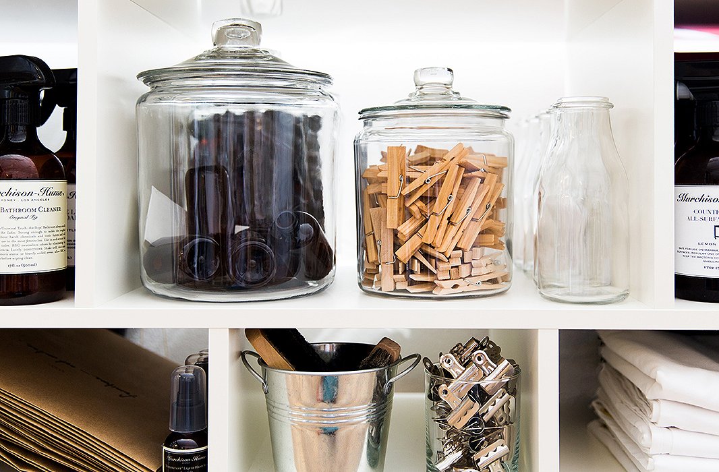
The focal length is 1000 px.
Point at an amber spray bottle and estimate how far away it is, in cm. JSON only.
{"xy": [67, 151], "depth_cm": 100.3}
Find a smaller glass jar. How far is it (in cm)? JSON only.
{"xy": [434, 195], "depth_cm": 90.0}
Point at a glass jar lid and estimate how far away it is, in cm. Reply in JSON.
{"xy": [235, 59], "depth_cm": 91.2}
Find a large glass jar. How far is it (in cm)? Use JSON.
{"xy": [236, 174], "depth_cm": 89.1}
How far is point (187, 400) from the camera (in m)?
0.89
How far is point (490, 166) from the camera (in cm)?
92.5
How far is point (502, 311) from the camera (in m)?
0.86
